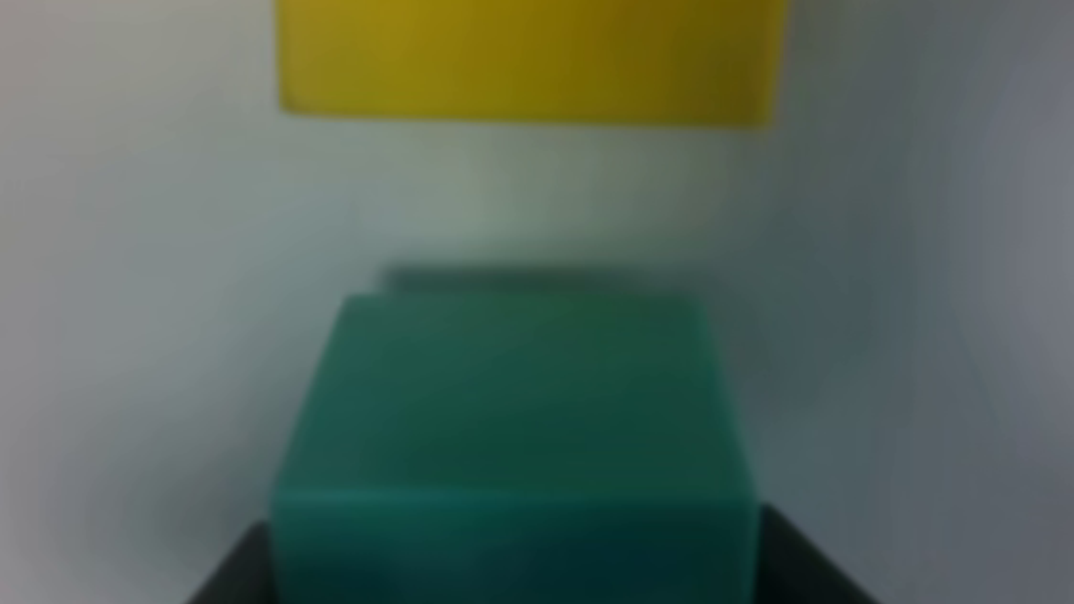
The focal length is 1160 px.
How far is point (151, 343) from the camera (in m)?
0.143
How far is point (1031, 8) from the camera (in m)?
0.129
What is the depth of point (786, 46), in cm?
13.0
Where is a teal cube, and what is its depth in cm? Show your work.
Pixel: (515, 513)
Opposite edges: (272, 514), (757, 514)
Apparent span = 757 - 272 = 485 px
True span ≈ 4.2 cm
Depth = focal length * true span / apparent span = 1160 * 4.2 / 485 = 10.0 cm
